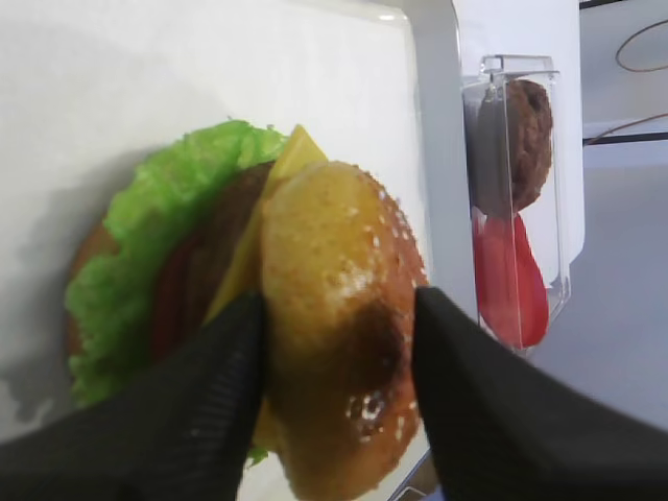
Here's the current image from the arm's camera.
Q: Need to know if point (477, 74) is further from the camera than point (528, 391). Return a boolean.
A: true
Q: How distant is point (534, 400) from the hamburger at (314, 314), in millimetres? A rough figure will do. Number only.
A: 45
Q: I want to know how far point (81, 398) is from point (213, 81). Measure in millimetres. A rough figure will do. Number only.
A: 110
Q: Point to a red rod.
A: red rod not visible
